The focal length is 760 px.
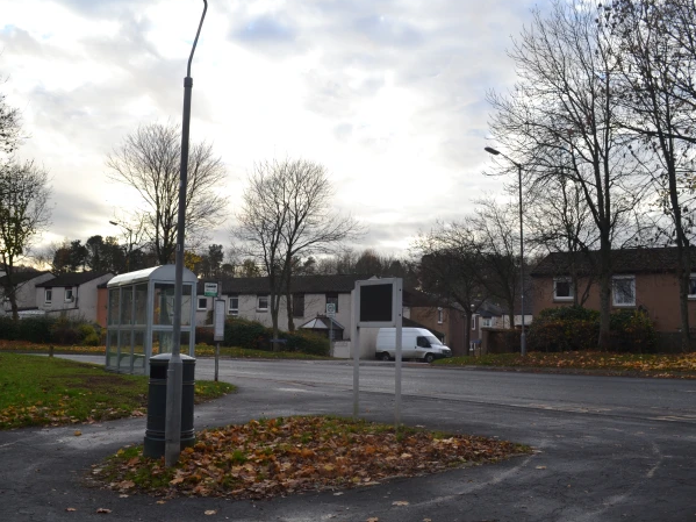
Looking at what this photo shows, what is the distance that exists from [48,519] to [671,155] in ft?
85.0

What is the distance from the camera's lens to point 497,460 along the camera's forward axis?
9092 mm

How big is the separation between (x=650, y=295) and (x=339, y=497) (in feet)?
137

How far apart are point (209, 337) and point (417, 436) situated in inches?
1684

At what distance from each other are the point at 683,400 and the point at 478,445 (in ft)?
25.9

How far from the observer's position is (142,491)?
7840 mm

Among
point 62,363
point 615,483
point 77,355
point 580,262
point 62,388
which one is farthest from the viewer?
point 580,262

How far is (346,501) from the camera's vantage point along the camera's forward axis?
732cm

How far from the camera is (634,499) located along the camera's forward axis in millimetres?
7272

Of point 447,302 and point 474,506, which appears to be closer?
point 474,506

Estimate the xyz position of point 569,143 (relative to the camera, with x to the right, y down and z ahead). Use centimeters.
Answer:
(903, -479, 3141)

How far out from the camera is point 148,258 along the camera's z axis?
62.1 meters

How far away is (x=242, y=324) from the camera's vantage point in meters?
50.5

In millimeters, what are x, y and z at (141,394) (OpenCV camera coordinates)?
(-4412, 2851, 15985)

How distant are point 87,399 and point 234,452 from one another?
6757 mm

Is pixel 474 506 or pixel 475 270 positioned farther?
pixel 475 270

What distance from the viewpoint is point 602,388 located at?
19.1 m

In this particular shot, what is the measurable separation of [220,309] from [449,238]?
3088 centimetres

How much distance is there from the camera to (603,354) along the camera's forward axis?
30.7 metres

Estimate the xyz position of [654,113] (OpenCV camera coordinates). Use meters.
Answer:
(9.99, -4.82, 25.30)

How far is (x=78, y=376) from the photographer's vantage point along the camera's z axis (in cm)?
1875

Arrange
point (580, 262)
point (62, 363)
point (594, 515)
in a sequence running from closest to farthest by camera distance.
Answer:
1. point (594, 515)
2. point (62, 363)
3. point (580, 262)

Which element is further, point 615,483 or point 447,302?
point 447,302
